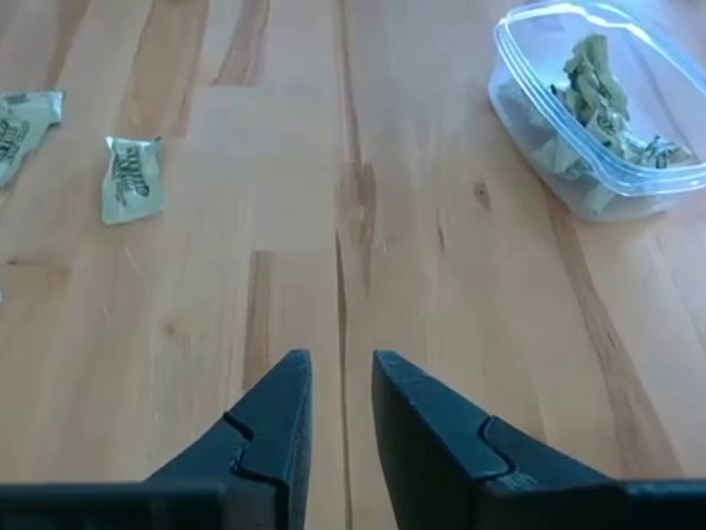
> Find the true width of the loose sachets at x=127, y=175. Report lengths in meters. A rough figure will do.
0.03 meters
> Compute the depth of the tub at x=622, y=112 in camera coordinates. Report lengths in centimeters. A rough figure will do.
30 centimeters
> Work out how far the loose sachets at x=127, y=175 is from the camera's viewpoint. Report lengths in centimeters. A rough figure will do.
29 centimeters
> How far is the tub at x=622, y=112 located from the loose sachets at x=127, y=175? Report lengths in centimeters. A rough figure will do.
28 centimeters
